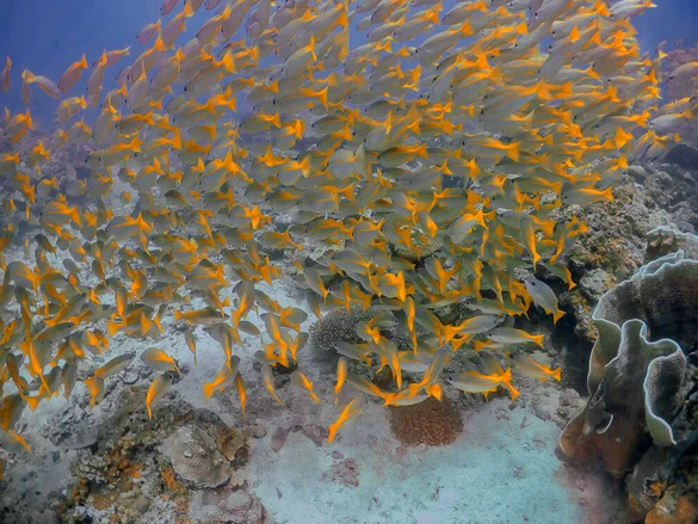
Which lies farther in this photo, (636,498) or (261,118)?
(261,118)

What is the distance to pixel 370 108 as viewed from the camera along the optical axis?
4518mm

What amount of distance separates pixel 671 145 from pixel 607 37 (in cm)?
665

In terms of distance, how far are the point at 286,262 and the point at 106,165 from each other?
3.22 metres

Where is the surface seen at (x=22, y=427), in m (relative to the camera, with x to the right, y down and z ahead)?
(-3.72, 1.89, 5.16)

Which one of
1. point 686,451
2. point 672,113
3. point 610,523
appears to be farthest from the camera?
point 672,113

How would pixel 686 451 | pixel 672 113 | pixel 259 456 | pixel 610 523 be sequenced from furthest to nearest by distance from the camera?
1. pixel 672 113
2. pixel 259 456
3. pixel 610 523
4. pixel 686 451

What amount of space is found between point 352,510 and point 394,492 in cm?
41

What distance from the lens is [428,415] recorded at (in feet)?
14.9

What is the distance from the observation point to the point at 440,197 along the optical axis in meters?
3.85

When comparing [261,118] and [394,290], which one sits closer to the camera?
[394,290]

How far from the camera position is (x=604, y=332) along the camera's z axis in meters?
3.61

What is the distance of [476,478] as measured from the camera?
413 cm

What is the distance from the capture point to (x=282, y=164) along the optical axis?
3975 millimetres

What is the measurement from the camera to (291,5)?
5.10 m

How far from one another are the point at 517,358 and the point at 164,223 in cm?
358

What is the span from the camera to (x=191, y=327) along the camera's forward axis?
628cm

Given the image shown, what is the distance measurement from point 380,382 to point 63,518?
9.84 ft

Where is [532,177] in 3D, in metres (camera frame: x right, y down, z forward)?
(1.58, -0.73, 3.90)

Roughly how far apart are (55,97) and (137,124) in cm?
360

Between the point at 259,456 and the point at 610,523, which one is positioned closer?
the point at 610,523

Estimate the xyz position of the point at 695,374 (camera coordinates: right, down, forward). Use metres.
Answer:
(2.44, 0.79, 3.19)

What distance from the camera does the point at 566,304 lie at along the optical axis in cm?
474
